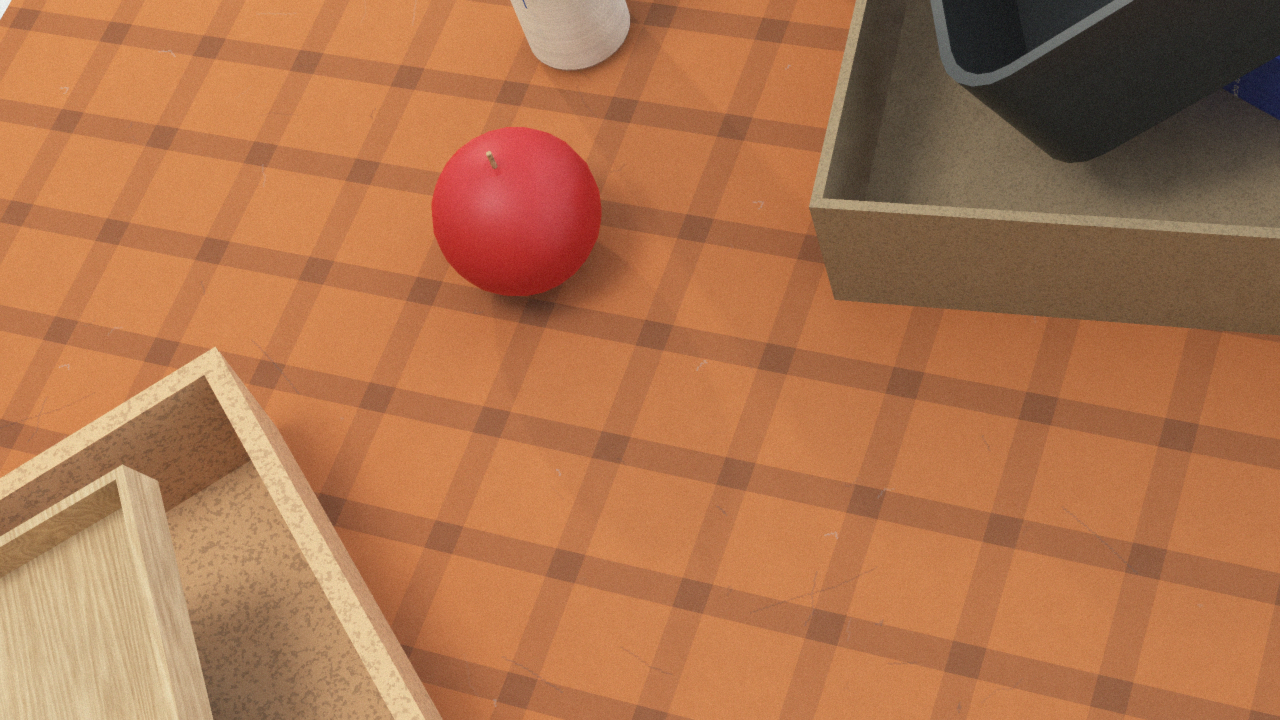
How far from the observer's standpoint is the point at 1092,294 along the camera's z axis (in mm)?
925

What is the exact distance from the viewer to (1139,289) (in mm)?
913

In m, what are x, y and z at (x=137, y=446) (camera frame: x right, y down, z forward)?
(-0.223, 0.038, 0.954)

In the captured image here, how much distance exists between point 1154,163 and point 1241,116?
0.149 ft

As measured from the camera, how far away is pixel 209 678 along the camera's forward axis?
94.8cm

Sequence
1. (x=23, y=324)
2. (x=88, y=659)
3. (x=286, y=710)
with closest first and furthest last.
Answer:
1. (x=88, y=659)
2. (x=286, y=710)
3. (x=23, y=324)

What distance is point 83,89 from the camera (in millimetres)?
1152

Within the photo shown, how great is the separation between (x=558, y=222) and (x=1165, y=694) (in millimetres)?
333

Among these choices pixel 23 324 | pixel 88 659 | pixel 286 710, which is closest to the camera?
pixel 88 659

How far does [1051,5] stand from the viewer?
97.7 centimetres

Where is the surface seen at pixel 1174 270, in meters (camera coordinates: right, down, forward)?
(0.222, -0.037, 0.895)

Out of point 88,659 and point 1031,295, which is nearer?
point 88,659

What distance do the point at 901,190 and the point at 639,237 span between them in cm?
12.5

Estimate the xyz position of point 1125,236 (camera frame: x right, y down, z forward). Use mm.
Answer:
(199, -51, 881)

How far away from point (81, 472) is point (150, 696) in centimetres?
14.0

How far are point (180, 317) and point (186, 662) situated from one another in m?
0.265

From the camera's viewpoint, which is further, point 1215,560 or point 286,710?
point 286,710

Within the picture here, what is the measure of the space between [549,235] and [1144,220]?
0.859 ft

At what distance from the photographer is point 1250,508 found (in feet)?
2.896

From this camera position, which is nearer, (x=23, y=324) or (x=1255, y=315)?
(x=1255, y=315)

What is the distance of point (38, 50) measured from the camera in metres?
1.174

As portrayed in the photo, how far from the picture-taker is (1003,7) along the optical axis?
3.208 ft

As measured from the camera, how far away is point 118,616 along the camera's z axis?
86.9 cm
